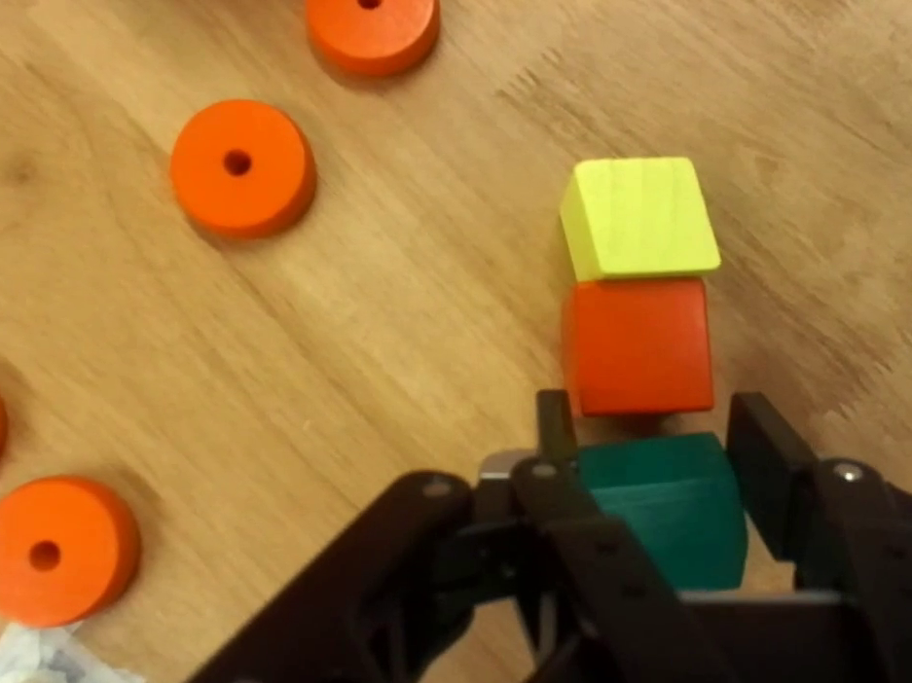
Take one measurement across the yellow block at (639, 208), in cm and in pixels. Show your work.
Real size ≈ 2.9 cm
Endpoints: (637, 158), (642, 277)
Apparent size = √((642 - 637)² + (277 - 158)²) = 119 px
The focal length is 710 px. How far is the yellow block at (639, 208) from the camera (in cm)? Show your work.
Distance from the camera = focal length × real size / apparent size = 710 × 2.9 / 119 = 17.3 cm
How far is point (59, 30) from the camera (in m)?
0.200
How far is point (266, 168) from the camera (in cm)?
19.0
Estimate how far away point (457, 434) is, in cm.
19.5
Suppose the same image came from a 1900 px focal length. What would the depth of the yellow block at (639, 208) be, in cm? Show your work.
Distance from the camera = focal length × real size / apparent size = 1900 × 2.9 / 119 = 46.3 cm
